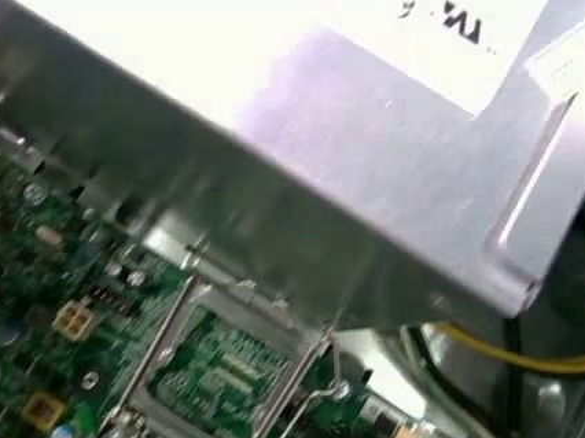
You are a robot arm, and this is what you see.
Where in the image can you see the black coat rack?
Not in view.
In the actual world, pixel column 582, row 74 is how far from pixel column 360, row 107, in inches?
1.2 inches.
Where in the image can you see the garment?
Not in frame.
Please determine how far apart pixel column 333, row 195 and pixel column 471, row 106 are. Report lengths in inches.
0.8 inches.
